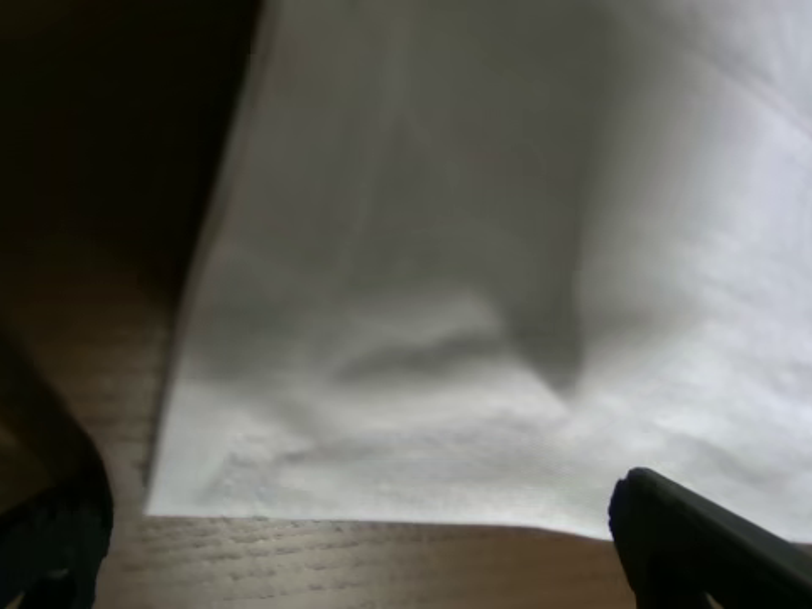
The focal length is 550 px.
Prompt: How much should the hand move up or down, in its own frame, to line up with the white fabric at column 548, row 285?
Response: Up 1.2 inches.

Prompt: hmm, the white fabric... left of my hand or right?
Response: Right.

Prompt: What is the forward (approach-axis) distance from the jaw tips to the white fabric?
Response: 0.9 inches.

